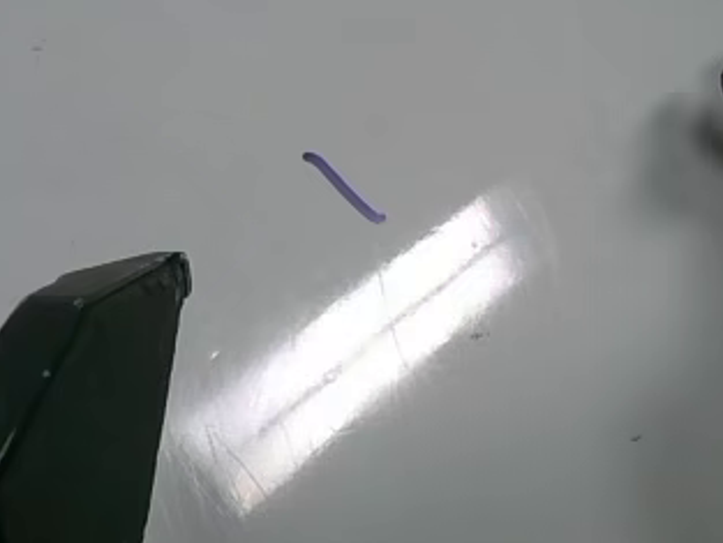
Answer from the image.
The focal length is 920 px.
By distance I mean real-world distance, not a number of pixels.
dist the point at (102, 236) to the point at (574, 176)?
10.4 centimetres
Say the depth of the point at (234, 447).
16.0 centimetres
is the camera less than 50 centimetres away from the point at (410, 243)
Yes
